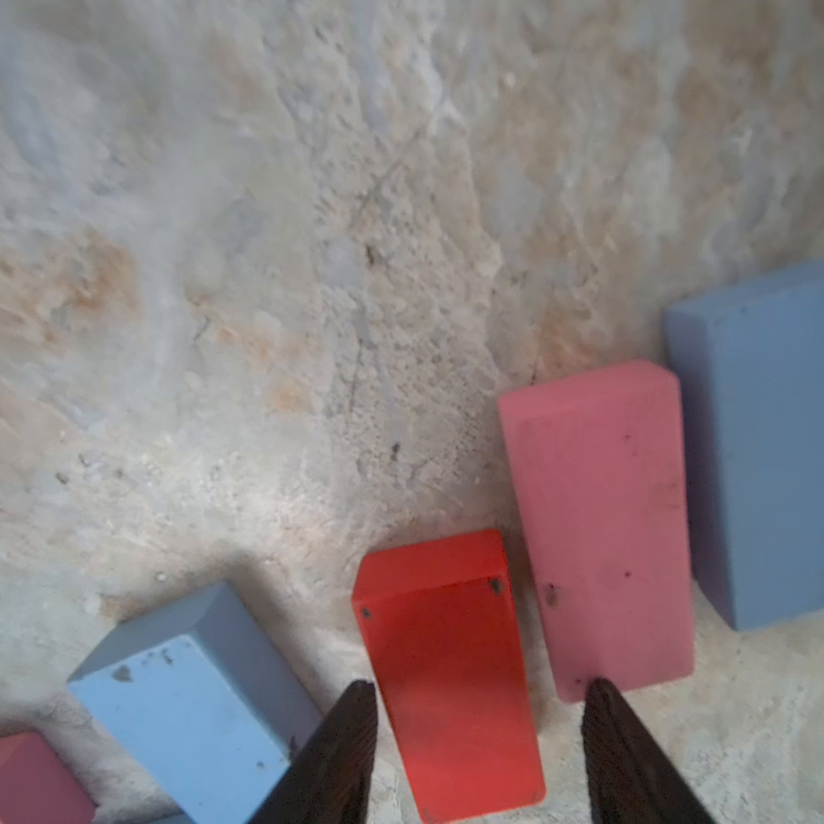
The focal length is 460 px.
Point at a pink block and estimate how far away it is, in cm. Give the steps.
Location: (592, 430)
Edge pixels: (528, 546), (686, 514)
Apparent span = √((686 − 528)² + (546 − 514)²) = 161 px
Real span ≈ 2.9 cm
Depth = focal length × real span / apparent span = 460 × 2.9 / 161 = 8.3 cm
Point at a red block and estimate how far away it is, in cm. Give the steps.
Location: (432, 593)
Edge pixels: (381, 692), (523, 665)
Apparent span = √((523 − 381)² + (692 − 665)²) = 145 px
Real span ≈ 2.8 cm
Depth = focal length × real span / apparent span = 460 × 2.8 / 145 = 8.9 cm
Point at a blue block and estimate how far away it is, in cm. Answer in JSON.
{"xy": [185, 682], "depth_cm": 9.0}
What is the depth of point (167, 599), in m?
0.099
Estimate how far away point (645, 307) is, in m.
0.084
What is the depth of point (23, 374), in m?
0.081
